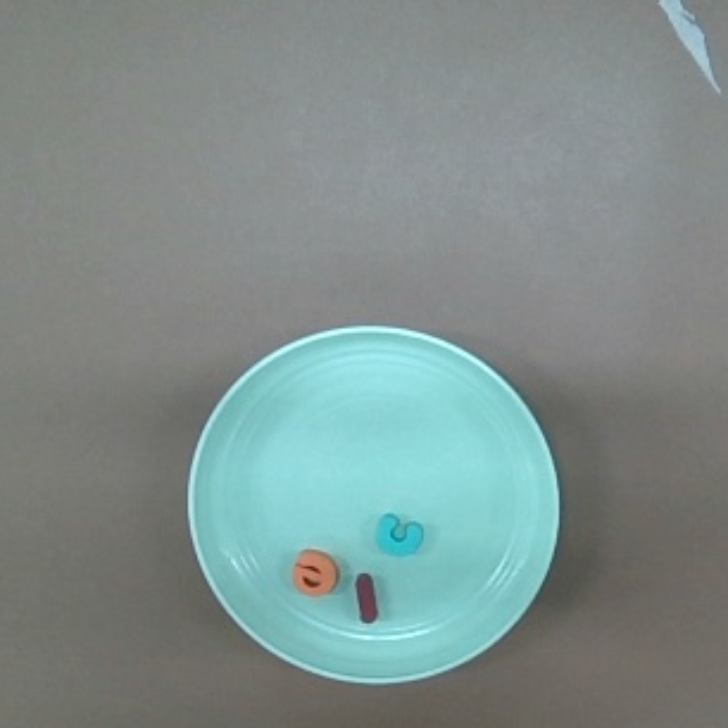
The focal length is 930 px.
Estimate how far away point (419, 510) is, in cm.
51.1
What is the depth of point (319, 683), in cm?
54.0
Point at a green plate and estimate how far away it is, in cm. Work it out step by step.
Position in the image: (362, 422)
Endpoints: (189, 504), (557, 504)
Span in pixels = 557 - 189 = 368 px
Actual span ≈ 19.7 cm
Distance from the camera = focal length * actual span / span in pixels = 930 * 19.7 / 368 = 49.8 cm
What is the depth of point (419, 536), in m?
0.510
